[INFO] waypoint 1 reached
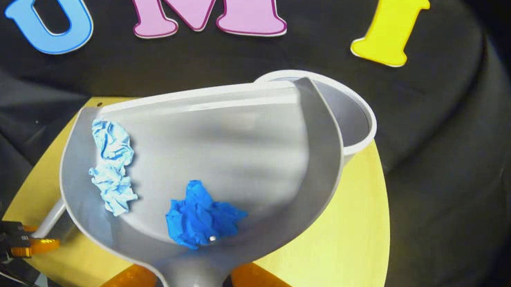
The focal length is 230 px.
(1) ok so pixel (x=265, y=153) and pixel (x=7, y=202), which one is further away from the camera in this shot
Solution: Pixel (x=7, y=202)
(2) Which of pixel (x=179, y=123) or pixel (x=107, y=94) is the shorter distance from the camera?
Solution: Pixel (x=179, y=123)
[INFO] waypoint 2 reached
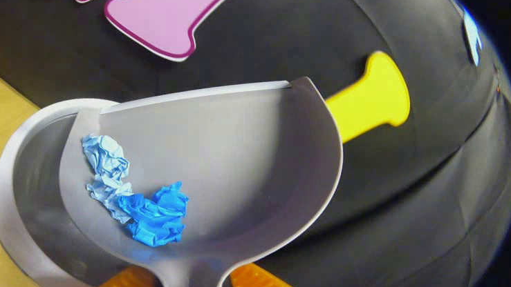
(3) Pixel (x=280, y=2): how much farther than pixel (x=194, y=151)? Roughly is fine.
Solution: ~3 in
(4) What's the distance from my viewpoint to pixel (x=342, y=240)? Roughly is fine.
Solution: ~23 in
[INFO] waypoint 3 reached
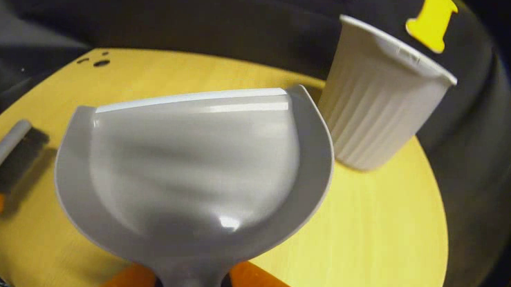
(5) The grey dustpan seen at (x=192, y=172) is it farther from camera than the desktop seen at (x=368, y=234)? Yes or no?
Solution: No
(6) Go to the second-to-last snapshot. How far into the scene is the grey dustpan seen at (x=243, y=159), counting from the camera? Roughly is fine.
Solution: ~7 in
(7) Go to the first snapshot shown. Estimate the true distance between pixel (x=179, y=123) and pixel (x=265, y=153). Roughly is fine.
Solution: ~3 in
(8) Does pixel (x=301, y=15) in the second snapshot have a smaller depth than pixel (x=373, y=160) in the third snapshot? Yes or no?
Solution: Yes
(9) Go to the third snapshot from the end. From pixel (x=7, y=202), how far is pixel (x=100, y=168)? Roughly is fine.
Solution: ~39 in
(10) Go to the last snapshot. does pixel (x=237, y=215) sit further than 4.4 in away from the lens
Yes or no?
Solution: Yes
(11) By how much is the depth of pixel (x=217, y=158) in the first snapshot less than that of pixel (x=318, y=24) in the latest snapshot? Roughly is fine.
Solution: 13 in
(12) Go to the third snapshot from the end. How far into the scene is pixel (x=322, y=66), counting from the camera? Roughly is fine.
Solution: ~21 in
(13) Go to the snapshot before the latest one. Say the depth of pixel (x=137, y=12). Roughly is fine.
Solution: ~9 in
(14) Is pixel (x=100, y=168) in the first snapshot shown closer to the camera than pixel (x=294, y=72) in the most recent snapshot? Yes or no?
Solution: Yes
